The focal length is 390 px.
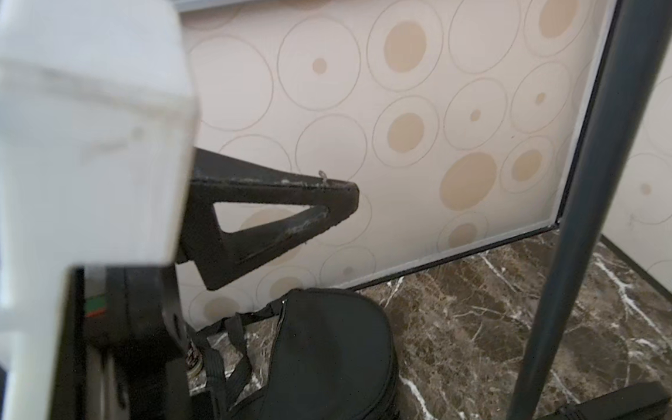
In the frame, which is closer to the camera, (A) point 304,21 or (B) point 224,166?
(B) point 224,166

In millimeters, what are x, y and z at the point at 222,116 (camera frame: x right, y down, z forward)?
(-136, -104, 491)

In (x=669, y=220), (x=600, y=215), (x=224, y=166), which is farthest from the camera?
(x=669, y=220)

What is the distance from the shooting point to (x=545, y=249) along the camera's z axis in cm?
64.9

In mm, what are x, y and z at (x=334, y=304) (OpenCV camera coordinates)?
(-1, 137, 595)

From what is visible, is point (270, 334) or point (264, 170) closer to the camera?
point (264, 170)

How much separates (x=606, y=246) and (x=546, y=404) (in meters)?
0.318

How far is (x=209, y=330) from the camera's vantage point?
0.646 meters

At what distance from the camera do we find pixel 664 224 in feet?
1.883

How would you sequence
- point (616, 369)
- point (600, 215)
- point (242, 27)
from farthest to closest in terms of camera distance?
point (616, 369)
point (242, 27)
point (600, 215)

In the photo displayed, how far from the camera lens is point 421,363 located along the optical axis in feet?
1.709

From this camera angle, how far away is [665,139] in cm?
54.9

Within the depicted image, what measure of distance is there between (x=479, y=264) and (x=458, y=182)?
132 mm

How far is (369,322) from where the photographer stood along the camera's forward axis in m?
0.555

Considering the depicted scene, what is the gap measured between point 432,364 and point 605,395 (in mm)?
200

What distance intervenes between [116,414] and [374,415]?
40.7cm

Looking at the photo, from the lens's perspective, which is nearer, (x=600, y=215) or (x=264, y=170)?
(x=264, y=170)

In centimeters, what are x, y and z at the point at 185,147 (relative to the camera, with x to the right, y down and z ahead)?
(-1.9, -0.7, 5.0)

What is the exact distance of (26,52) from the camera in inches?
1.63

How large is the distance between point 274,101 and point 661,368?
0.580 meters

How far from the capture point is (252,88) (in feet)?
1.583

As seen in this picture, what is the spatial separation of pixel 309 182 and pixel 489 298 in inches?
20.25

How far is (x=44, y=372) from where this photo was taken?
2.47 inches
